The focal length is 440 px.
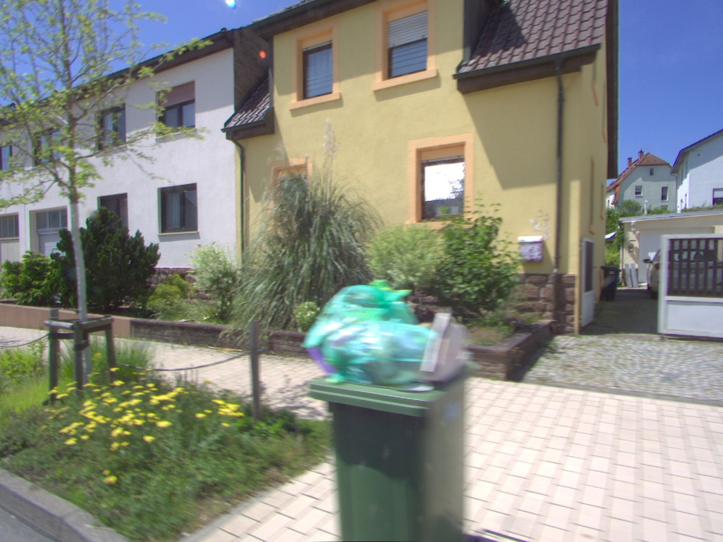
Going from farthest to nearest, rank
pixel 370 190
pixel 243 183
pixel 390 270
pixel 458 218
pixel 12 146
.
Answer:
pixel 243 183, pixel 370 190, pixel 458 218, pixel 390 270, pixel 12 146

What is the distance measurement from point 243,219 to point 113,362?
7205 mm

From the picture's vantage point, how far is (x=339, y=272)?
25.7 ft

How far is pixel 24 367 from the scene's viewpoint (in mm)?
6540

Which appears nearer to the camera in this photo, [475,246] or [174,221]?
[475,246]

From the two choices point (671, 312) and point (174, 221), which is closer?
point (671, 312)

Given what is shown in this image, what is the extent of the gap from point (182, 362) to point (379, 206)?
4.85 meters

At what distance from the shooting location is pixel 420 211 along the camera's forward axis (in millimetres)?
9118

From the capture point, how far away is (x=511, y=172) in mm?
8052

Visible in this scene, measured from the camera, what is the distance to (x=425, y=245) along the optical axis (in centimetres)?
672

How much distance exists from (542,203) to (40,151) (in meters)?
7.12

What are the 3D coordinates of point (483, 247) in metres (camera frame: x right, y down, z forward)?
(1.84, -0.34, 6.70)

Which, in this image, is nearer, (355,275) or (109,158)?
(109,158)

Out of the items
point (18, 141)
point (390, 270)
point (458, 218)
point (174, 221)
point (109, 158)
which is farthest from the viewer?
point (174, 221)

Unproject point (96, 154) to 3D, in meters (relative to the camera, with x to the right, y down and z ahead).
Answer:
(-2.47, -1.05, 4.17)

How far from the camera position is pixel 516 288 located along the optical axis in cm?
651

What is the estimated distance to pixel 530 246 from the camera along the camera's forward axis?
25.5 ft

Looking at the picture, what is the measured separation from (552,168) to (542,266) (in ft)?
5.37

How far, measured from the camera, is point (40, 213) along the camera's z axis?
59.2ft

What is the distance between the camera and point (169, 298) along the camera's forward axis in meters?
10.5

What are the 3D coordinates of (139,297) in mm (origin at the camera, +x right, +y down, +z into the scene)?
(-5320, 613, 10675)

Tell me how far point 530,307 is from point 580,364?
195 centimetres

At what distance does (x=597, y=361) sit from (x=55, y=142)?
21.7 ft
